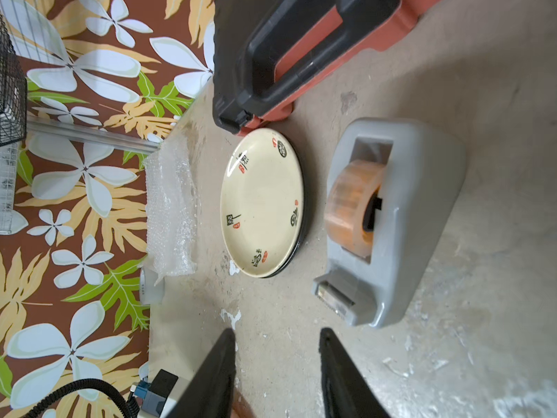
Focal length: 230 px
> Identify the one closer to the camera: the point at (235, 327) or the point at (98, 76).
The point at (235, 327)
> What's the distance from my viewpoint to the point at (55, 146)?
~68.5 cm
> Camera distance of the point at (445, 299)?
~14.0 cm
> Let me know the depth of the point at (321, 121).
~22.3 cm
